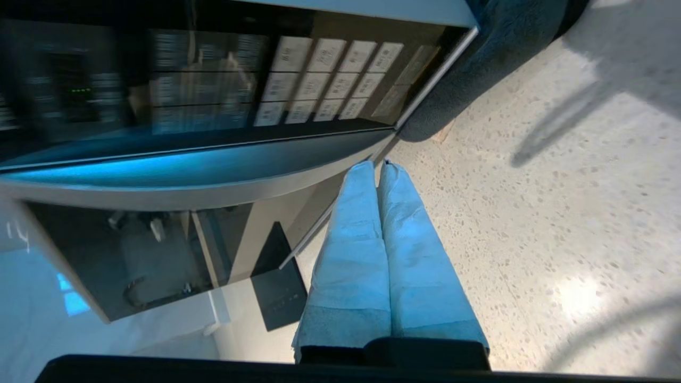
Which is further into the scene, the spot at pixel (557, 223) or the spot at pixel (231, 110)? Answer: spot at pixel (557, 223)
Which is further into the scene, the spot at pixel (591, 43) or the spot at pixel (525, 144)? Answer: spot at pixel (525, 144)
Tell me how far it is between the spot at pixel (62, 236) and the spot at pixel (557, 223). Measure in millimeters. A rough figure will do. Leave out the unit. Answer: 311
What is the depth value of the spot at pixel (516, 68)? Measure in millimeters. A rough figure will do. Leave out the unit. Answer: 218
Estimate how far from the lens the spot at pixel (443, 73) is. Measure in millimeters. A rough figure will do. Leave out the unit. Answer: 230
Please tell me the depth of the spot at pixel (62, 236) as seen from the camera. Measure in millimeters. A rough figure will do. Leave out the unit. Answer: 204
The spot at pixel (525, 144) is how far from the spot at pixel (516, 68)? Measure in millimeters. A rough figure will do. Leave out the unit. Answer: 51
